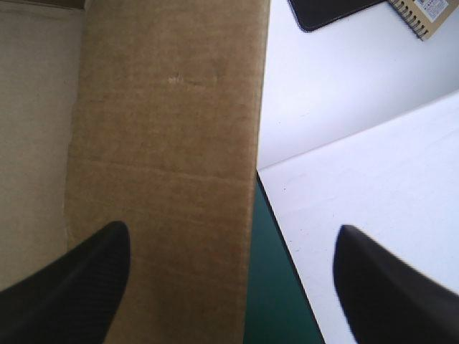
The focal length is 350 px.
The spiral notebook near <424, 16>: how far in front of the fingers, along the direction the hand points?
32.6 cm
how far left right up down to get on the spiral notebook near <424, 16>
Right 21.6 cm, up 7.8 cm
